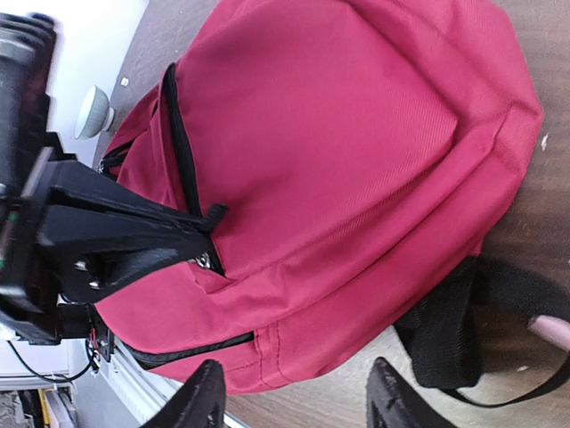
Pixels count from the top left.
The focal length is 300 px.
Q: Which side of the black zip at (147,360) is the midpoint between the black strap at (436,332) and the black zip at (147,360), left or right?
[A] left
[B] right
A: [B]
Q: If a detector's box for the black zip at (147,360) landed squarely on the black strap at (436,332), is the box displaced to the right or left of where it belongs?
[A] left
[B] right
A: [B]
